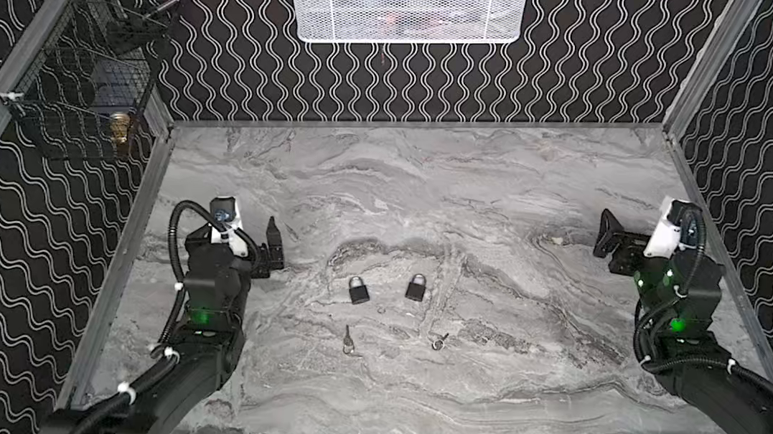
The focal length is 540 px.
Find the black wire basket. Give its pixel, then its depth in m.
(90, 79), 0.920 m
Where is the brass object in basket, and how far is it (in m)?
(120, 121), 0.820 m
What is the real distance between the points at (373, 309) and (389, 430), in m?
0.20
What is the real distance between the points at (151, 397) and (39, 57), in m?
0.54
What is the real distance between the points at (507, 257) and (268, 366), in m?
0.47
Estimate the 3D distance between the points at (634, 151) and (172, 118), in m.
1.05
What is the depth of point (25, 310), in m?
0.80
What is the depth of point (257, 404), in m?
0.85
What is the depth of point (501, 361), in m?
0.89
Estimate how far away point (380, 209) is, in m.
1.08
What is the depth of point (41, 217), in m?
0.84
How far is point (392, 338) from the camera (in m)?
0.91
